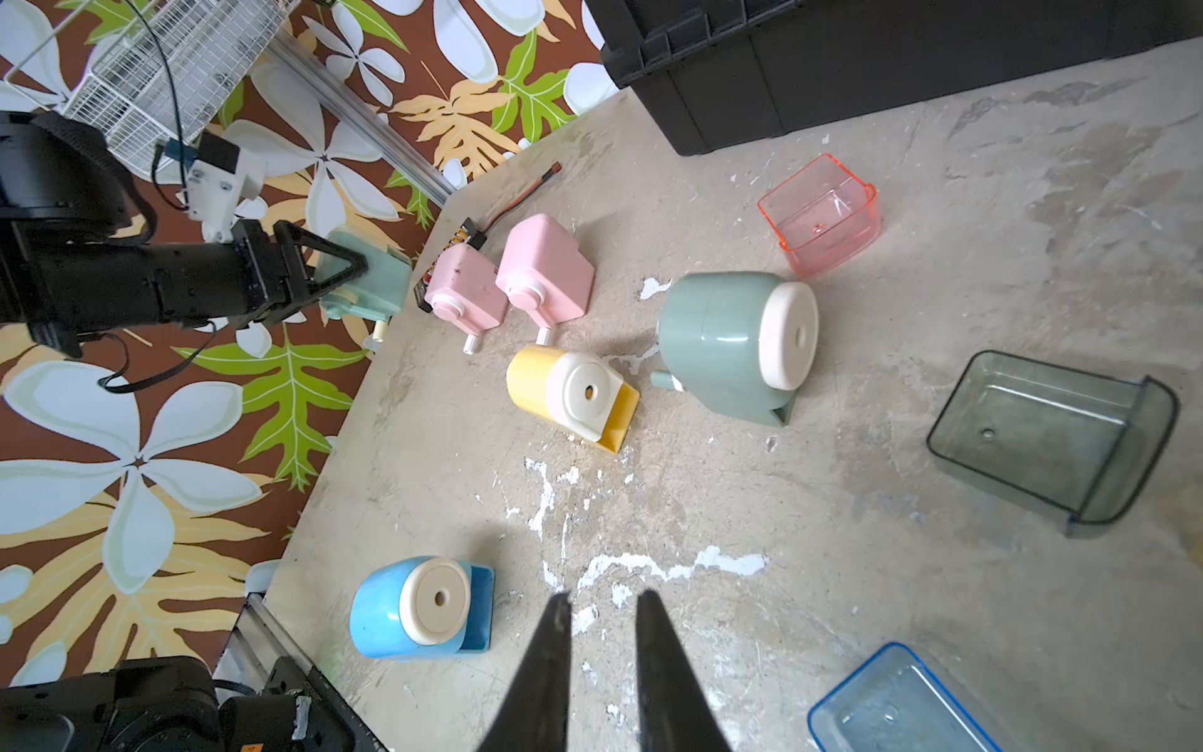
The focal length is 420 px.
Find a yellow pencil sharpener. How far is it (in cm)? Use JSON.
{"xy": [566, 387], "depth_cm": 25.7}
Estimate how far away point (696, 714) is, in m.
0.063
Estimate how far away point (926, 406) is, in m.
0.210
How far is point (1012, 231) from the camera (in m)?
0.218
